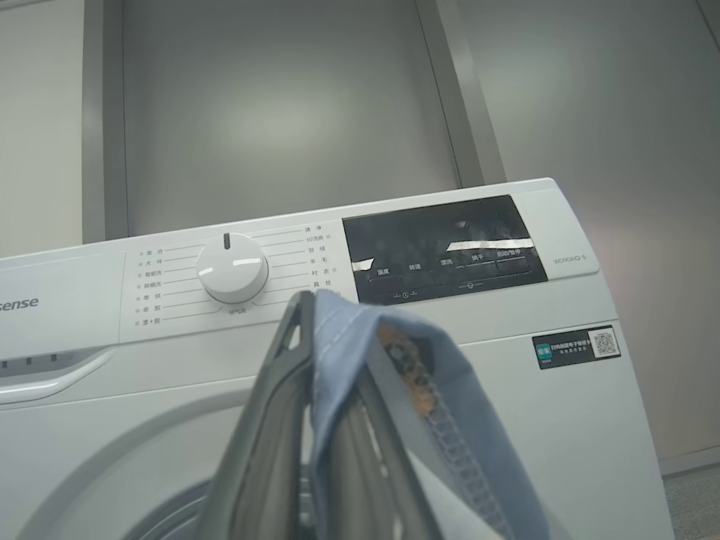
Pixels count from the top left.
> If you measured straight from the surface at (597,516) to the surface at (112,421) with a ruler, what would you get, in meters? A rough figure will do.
0.34 meters.
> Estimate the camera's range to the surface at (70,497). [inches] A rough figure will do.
10 inches.
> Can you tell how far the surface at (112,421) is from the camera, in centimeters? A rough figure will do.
24 centimeters.
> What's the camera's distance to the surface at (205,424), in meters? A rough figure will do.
0.26 meters.
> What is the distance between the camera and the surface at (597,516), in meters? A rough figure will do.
0.26 meters.
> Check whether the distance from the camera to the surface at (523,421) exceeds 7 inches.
Yes.
